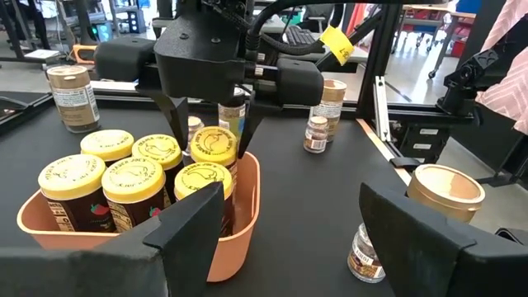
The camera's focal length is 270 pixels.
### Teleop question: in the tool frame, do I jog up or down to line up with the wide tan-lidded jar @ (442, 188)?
You'd move down.

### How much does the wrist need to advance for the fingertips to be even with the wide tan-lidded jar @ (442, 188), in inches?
4.6 in from the fingertips.

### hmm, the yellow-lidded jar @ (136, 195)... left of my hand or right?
Easy: left.

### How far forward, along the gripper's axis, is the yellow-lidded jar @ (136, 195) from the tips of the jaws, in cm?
Roughly 9.1 cm.

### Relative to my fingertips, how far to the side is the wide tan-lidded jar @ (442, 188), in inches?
That's 5.9 in right.

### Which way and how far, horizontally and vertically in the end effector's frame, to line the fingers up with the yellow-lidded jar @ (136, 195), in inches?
You'd move 4.5 in left and 2.0 in down.

